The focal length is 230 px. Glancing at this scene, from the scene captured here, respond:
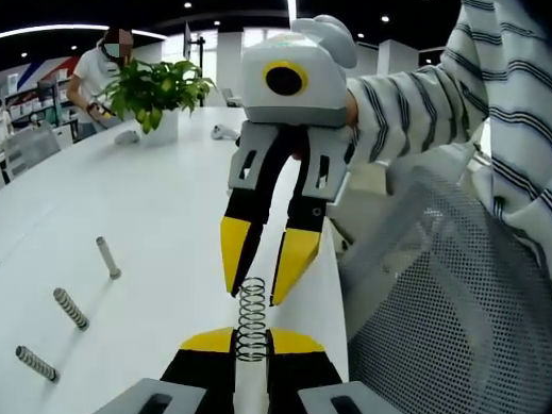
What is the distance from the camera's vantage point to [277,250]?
301 mm

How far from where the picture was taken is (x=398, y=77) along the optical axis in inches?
8.36

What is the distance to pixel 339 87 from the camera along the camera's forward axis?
127mm

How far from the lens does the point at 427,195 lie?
8.30 inches

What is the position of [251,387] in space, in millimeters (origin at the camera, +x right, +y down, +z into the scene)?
(-17, 150, 143)

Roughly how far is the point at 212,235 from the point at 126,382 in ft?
0.749

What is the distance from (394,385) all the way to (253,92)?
0.272 m

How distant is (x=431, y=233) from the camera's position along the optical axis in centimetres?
20.2

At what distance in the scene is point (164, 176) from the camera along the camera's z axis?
1.575 feet

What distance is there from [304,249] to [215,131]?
76.6 centimetres

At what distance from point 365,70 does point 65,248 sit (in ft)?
19.278

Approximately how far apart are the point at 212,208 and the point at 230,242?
0.255 meters

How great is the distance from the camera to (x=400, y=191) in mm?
239

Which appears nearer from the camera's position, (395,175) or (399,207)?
(399,207)

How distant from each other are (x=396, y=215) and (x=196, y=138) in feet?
2.477

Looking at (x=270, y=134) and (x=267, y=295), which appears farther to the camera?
(x=267, y=295)

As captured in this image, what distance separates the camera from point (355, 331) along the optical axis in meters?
0.231

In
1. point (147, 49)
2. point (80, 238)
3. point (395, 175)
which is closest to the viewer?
point (80, 238)

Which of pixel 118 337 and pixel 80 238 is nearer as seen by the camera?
pixel 118 337

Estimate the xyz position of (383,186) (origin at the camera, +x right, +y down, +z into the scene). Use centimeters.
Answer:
(69.4, -14.0, 133.6)

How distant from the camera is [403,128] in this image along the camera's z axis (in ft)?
0.719

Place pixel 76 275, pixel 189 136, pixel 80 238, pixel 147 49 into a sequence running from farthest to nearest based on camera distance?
pixel 147 49 → pixel 189 136 → pixel 80 238 → pixel 76 275

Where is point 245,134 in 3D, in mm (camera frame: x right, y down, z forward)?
(-23, -57, 171)
